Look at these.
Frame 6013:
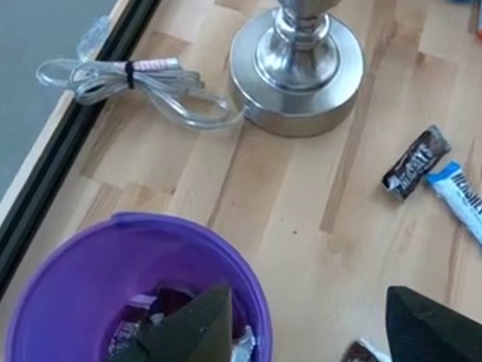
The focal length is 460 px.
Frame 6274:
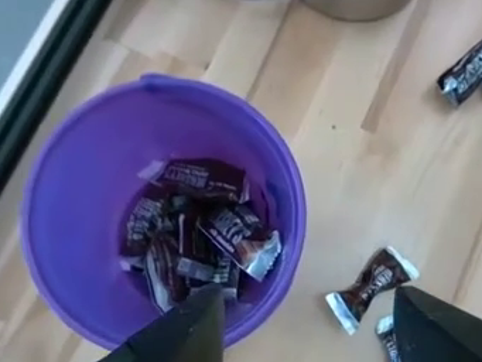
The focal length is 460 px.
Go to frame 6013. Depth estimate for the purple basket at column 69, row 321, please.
0.304 metres from the camera.
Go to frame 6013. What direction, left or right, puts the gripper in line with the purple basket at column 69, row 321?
For the purple basket at column 69, row 321, it's left.
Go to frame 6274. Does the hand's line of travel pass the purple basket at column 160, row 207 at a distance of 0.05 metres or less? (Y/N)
N
